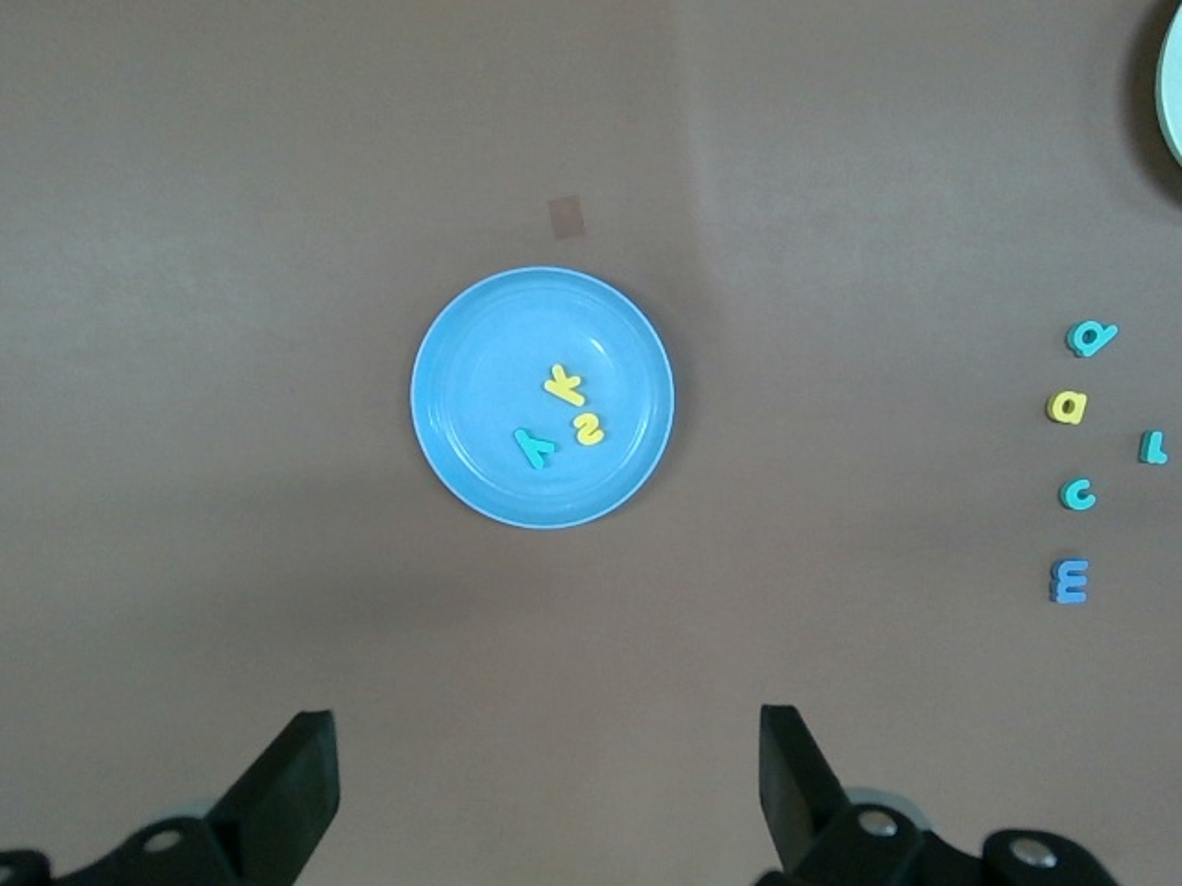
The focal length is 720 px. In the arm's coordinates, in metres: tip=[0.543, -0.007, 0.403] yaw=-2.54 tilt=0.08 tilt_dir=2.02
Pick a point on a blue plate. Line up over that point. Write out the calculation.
Blue plate: pixel (490, 423)
Going straight down, the gripper lands at: (590, 445)
Gap right in the image ≈ -0.077 m
Gap up in the image ≈ 0.018 m
Image right, in the arm's axes = (cos(yaw), sin(yaw)) = (cos(-2.54), sin(-2.54)) = (-0.824, -0.566)
Image up, in the arm's axes = (-sin(yaw), cos(yaw)) = (0.566, -0.824)
Move = gap right × image right + gap up × image up = -0.077 × (-0.824, -0.566) + 0.018 × (0.566, -0.824) = (0.074, 0.029) m
New position = tip + move = (0.543, -0.007) + (0.074, 0.029) = (0.617, 0.022) m
Distance to move = √(0.074² + 0.029²) = 0.079 m
Lined up to begin with (within 0.02 m)? 0.079 ≥ 0.02, so no
